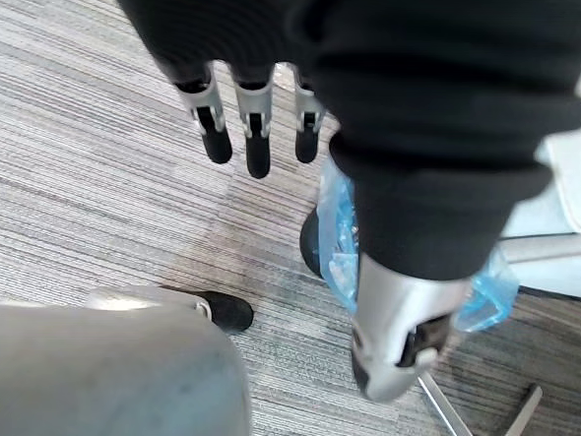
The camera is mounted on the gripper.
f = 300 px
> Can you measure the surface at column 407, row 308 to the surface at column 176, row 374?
87 millimeters
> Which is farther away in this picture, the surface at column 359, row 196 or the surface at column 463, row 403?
The surface at column 463, row 403 lies farther out.
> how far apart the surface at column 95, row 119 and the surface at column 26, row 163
Roughly 135 millimeters in a straight line.
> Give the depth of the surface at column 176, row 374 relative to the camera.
It's roughly 108 millimeters from the lens.
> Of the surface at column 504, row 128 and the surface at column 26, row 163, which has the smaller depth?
Pretty sure it's the surface at column 504, row 128.
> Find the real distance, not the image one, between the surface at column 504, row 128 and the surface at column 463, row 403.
Looks like 736 millimeters.
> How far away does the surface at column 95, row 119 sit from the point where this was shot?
Depth: 550 millimeters.
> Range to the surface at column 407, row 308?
Roughly 68 millimeters.
